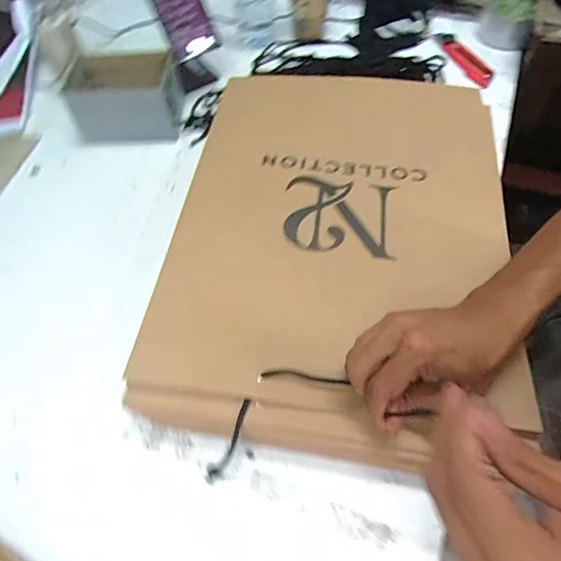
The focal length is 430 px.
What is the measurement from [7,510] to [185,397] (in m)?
0.182

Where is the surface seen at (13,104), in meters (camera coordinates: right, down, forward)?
(-0.468, -0.308, 0.754)

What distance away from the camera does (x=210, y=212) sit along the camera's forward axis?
466 mm

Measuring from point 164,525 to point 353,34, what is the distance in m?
0.778

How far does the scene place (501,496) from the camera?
0.626 feet

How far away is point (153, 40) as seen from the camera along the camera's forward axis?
2.771ft

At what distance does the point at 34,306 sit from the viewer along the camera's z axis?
52.4 cm

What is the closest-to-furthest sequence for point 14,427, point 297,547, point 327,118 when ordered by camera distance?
point 297,547, point 14,427, point 327,118

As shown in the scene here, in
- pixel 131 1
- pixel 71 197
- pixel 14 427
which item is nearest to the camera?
pixel 14 427

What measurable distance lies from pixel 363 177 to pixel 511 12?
520 mm

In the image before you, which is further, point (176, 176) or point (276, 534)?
point (176, 176)

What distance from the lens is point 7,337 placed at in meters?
0.501

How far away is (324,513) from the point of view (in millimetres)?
360

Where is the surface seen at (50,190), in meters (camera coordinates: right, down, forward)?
(-0.315, -0.123, 0.589)

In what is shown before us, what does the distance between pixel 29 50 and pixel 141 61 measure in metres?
0.252

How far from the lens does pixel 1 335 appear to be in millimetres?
497

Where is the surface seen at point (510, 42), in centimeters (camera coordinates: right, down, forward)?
(38.0, -39.3, 71.2)

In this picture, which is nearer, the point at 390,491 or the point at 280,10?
the point at 390,491

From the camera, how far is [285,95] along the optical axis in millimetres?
527

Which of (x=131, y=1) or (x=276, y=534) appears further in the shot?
(x=131, y=1)

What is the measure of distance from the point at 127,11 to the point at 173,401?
967 millimetres

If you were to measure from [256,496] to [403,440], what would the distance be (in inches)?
5.35

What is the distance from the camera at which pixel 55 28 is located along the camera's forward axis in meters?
0.695
